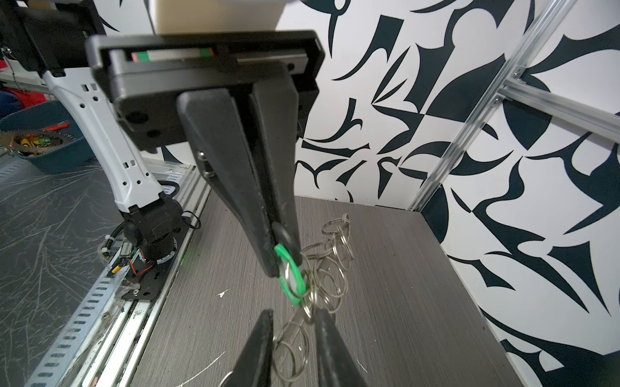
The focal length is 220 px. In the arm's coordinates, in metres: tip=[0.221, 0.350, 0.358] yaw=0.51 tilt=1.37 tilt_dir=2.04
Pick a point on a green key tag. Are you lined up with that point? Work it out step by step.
Green key tag: at (295, 284)
Spot straight below the gripper: (293, 319)
Error right in the image ≈ -0.001 m
Error up in the image ≈ 0.008 m
Image right, in the arm's axes = (cos(yaw), sin(yaw)) = (cos(0.51), sin(0.51)) = (0.873, 0.488)
Image up, in the arm's axes = (-sin(yaw), cos(yaw)) = (-0.488, 0.873)
Move = error right × image right + error up × image up = -0.001 × (0.873, 0.488) + 0.008 × (-0.488, 0.873) = (-0.005, 0.006) m
Target = tip + move = (0.221, 0.350) + (-0.005, 0.006) = (0.216, 0.356) m
Length of the move = √((-0.005)² + 0.006²) = 0.008 m
Lined up (within 0.02 m)? 0.008 < 0.02, so yes
